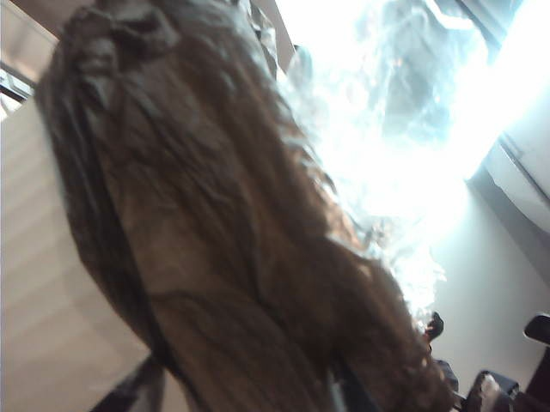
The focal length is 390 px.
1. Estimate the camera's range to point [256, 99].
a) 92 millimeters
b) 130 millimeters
a
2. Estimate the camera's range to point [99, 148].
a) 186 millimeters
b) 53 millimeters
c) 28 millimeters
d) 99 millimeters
d
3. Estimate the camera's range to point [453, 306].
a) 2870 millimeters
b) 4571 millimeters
b
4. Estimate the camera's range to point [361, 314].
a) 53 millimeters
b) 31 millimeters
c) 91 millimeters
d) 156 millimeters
c
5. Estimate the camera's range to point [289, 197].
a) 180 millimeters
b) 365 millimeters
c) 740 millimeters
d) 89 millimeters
d
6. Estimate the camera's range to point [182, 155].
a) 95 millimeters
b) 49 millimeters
a
